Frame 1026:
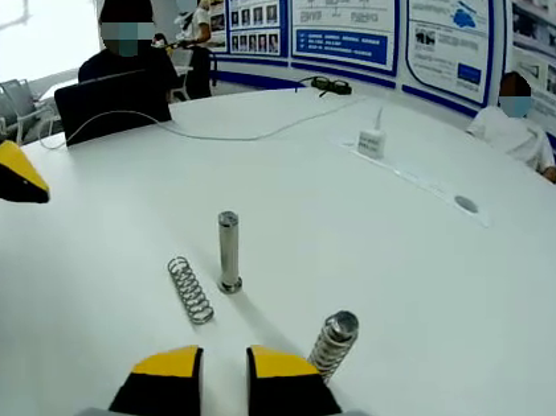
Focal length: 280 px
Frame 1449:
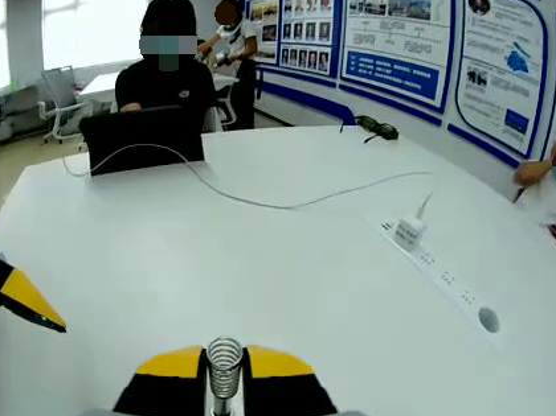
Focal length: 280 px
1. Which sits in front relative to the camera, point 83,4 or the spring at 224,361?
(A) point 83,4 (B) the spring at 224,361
B
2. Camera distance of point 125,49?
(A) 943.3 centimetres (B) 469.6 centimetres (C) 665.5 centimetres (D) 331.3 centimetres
D
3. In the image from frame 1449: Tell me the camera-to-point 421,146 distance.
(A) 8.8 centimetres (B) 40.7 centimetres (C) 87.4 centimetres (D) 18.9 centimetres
C
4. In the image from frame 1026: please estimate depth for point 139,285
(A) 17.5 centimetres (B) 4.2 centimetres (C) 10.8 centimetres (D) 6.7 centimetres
A
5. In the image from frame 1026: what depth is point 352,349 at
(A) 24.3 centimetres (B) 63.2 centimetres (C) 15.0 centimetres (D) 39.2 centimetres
C
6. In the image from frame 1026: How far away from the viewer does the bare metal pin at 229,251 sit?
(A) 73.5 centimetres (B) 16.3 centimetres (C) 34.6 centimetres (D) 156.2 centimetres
B
